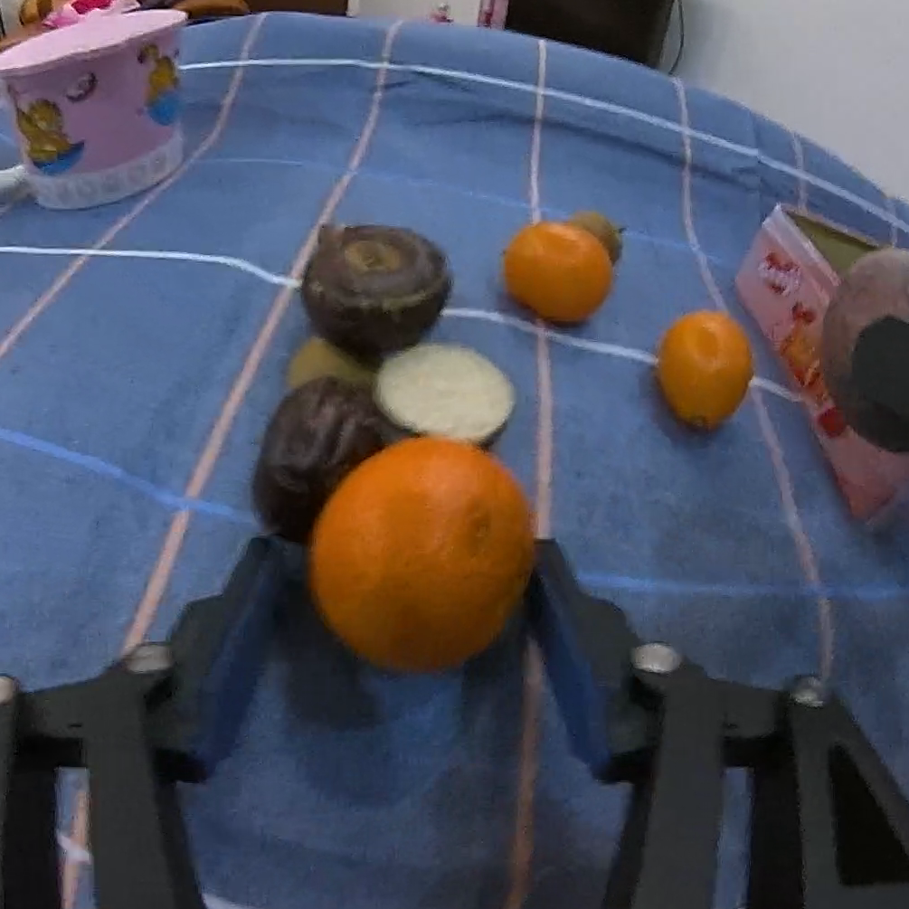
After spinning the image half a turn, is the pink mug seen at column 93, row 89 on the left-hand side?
No
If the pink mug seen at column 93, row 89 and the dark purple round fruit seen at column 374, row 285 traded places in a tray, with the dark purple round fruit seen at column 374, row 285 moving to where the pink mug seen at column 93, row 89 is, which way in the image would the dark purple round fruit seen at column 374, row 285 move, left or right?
Left
